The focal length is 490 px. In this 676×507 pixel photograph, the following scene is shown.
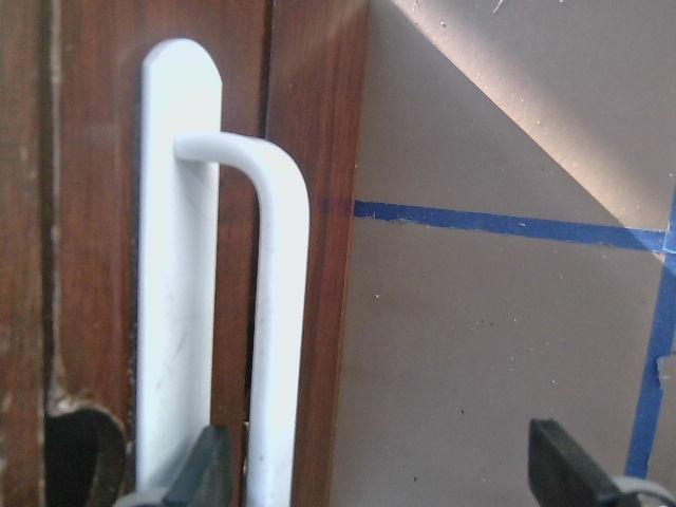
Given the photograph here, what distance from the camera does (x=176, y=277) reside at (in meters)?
0.12

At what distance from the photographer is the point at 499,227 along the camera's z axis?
0.823 ft

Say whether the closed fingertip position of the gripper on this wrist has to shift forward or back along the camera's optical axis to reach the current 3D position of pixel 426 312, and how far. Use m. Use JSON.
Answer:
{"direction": "forward", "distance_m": 0.108}

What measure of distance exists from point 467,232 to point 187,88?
17.6 centimetres

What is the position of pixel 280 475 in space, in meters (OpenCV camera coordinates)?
(-0.014, 0.054, 0.120)

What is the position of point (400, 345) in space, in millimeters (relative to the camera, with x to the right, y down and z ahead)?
(34, 51, 276)

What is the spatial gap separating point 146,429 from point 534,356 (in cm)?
19.8

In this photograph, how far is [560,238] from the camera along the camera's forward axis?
242mm

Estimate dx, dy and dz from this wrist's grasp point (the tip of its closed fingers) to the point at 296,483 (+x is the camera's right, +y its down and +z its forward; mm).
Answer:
(-33, 52, 77)

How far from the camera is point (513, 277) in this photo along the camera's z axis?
25.1cm

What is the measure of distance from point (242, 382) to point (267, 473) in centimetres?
5.3

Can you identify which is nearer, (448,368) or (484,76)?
(484,76)

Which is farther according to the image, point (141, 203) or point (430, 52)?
point (430, 52)

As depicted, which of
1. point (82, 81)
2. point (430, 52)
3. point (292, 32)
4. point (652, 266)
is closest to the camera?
point (82, 81)

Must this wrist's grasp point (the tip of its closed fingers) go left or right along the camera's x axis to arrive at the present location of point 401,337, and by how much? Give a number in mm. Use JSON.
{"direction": "right", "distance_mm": 23}

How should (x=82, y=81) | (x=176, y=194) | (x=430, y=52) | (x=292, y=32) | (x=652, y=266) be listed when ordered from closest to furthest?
1. (x=82, y=81)
2. (x=176, y=194)
3. (x=292, y=32)
4. (x=652, y=266)
5. (x=430, y=52)

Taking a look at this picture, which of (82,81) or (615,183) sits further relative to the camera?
(615,183)

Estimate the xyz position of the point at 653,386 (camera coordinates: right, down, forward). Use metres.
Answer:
(0.151, 0.063, 0.235)

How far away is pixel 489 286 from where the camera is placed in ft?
0.84

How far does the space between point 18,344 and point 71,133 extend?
0.04 meters

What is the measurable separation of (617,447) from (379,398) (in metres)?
0.12

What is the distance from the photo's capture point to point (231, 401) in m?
0.17

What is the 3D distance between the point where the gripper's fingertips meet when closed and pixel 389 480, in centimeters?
14.8

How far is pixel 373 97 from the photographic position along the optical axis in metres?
0.27

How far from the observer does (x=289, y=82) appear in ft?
0.59

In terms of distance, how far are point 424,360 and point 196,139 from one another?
0.20 metres

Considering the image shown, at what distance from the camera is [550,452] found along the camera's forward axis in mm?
130
